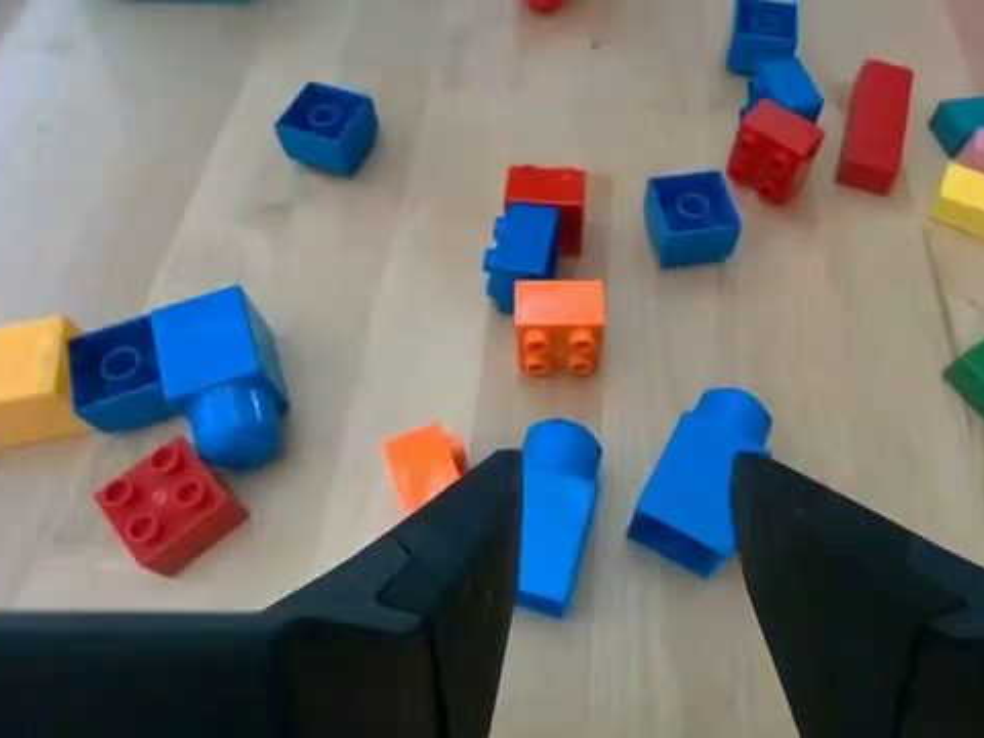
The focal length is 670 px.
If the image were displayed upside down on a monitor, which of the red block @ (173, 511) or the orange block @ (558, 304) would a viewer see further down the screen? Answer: the orange block
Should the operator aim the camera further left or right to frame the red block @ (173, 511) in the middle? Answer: left
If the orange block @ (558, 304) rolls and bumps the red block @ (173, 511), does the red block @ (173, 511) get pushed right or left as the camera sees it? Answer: left
